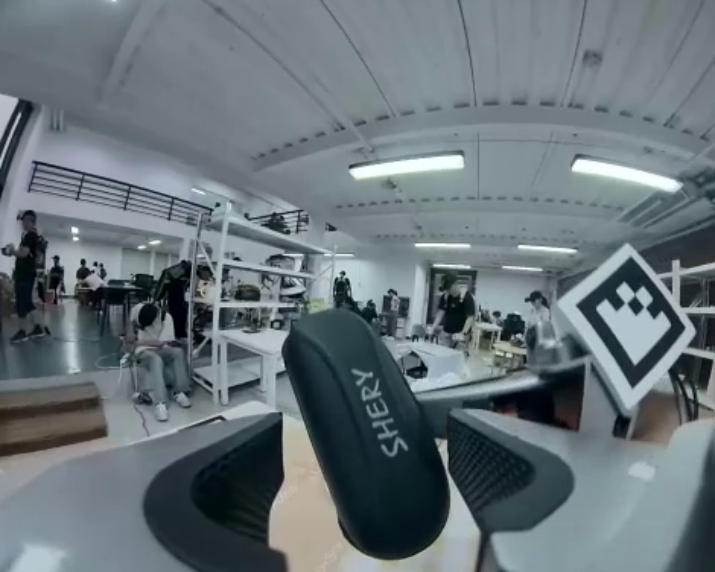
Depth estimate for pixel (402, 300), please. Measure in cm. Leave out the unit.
533.1
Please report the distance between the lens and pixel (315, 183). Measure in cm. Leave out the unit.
344.8
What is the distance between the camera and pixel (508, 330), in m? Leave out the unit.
4.690
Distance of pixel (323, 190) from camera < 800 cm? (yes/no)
yes
